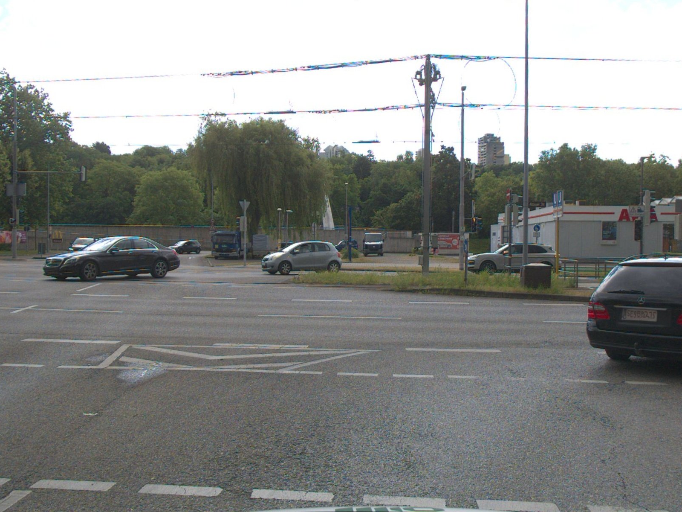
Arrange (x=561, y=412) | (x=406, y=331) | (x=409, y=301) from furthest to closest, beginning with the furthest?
1. (x=409, y=301)
2. (x=406, y=331)
3. (x=561, y=412)

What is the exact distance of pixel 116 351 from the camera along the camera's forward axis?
9.94 meters

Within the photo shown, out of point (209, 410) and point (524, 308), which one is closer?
point (209, 410)

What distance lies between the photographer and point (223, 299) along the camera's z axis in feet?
59.5

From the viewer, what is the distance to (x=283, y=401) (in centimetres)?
694

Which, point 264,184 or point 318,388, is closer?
point 318,388

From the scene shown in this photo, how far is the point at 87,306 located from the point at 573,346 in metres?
11.0

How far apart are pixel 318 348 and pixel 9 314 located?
759cm

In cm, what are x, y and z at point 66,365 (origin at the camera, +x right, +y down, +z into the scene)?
(-352, 133, 889)

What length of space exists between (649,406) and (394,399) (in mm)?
2572

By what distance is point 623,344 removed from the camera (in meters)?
8.64

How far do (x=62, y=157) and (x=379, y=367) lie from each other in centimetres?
6992

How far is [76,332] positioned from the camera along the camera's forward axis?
39.2 feet

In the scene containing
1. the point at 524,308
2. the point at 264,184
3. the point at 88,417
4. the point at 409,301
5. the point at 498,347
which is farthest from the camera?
the point at 264,184

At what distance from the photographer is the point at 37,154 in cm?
6951

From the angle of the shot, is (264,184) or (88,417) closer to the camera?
(88,417)

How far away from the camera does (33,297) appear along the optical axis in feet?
59.5

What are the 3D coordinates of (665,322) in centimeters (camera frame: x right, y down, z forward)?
(392, 76, 825)

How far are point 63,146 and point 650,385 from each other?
223 feet

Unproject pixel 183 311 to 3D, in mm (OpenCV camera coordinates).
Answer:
(-3477, 1172, 15312)

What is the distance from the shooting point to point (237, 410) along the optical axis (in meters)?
6.63

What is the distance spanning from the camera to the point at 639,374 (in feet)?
28.6

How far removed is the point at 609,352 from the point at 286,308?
8.47 m
